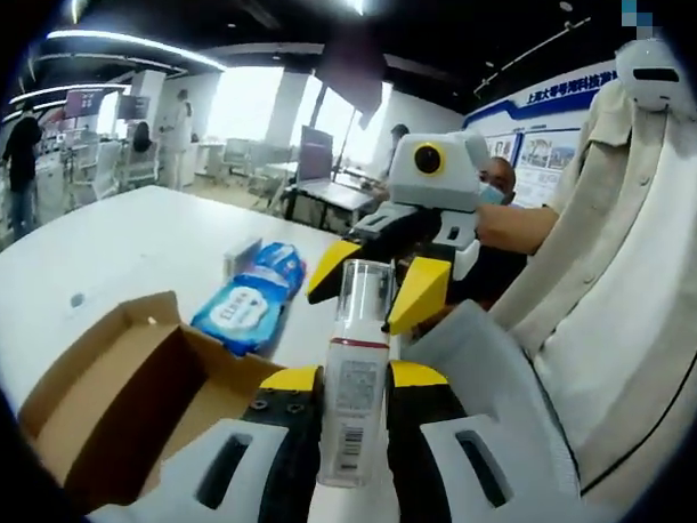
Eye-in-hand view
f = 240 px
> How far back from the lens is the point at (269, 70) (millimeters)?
3667
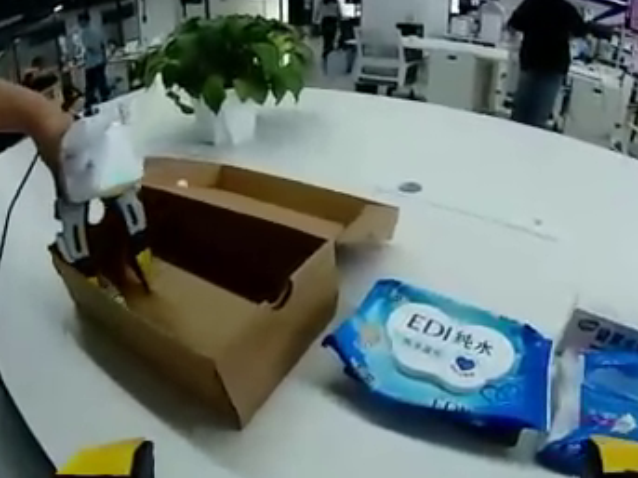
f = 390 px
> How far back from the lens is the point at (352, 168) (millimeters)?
695
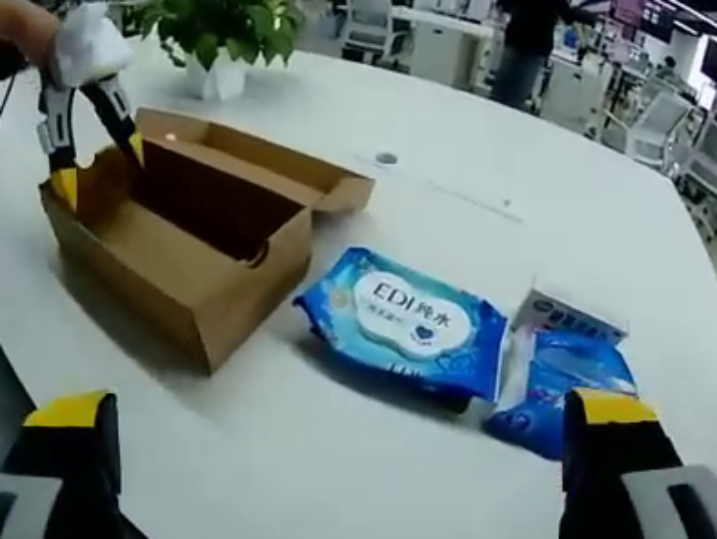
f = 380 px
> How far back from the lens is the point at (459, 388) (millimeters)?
285
